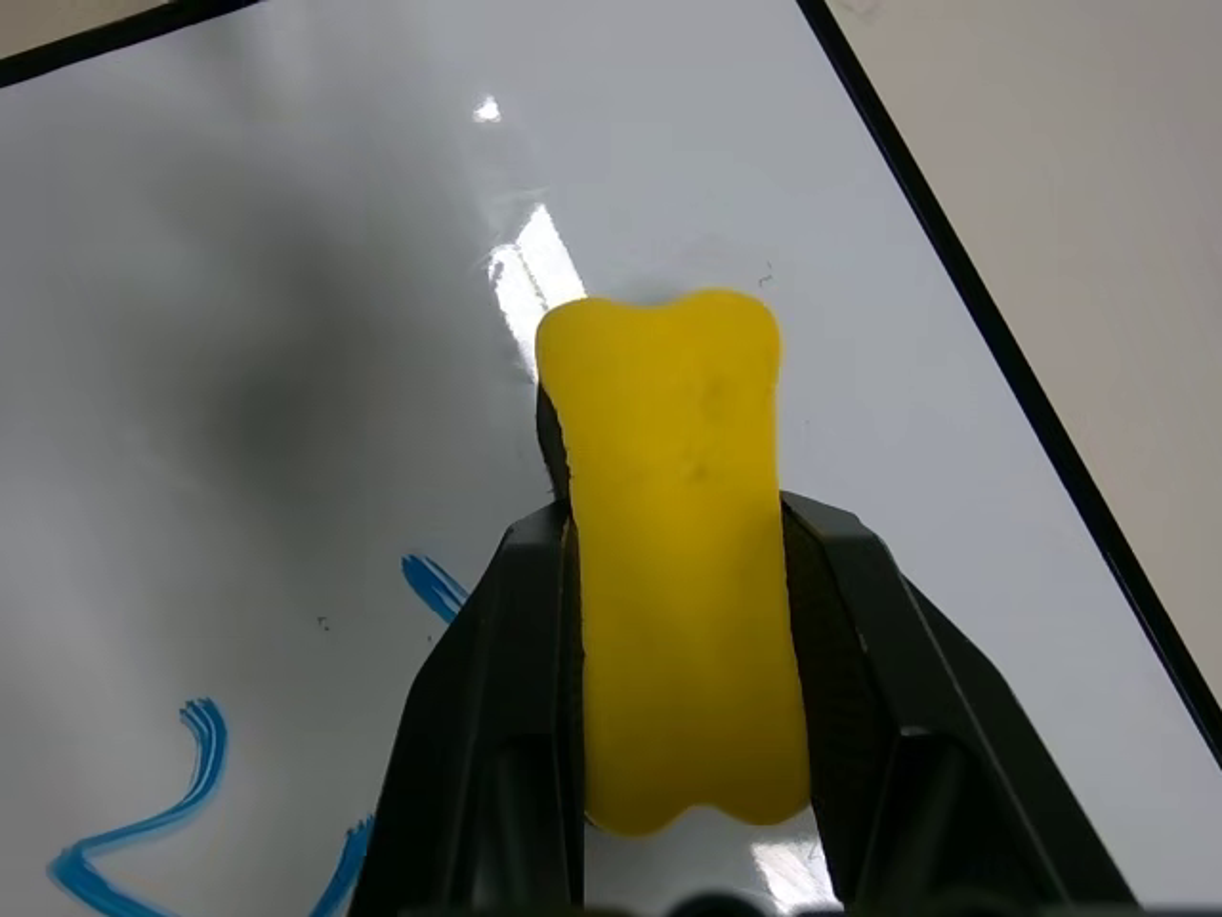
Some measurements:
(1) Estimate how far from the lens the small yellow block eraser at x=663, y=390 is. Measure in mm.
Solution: ~94 millimeters
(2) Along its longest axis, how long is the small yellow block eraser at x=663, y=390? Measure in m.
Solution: ~0.060 meters
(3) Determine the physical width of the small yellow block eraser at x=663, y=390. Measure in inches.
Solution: ~0.9 inches
